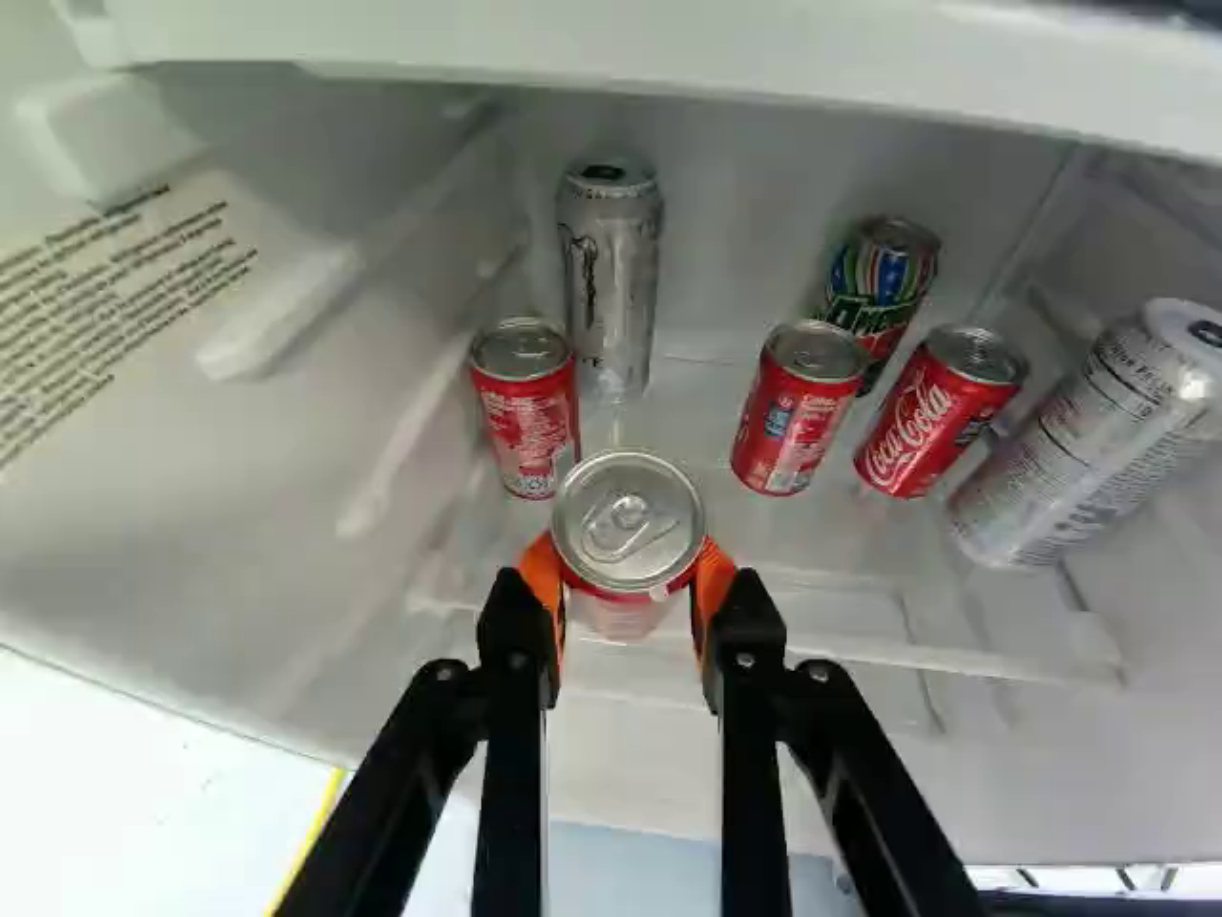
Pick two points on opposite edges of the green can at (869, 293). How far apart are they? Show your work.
Physical size ~ 6.6 cm
Edges: (828, 270), (911, 318)
Size in the image = sqrt((911 - 828)**2 + (318 - 270)**2) = 96 px
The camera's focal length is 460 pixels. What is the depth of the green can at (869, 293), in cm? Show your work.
Depth = focal length * physical size / size in the image = 460 * 6.6 / 96 = 31.6 cm
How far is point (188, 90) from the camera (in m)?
0.107
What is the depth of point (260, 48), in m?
0.083
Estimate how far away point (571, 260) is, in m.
0.278
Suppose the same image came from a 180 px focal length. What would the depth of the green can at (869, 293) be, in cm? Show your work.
Depth = focal length * physical size / size in the image = 180 * 6.6 / 96 = 12.4 cm
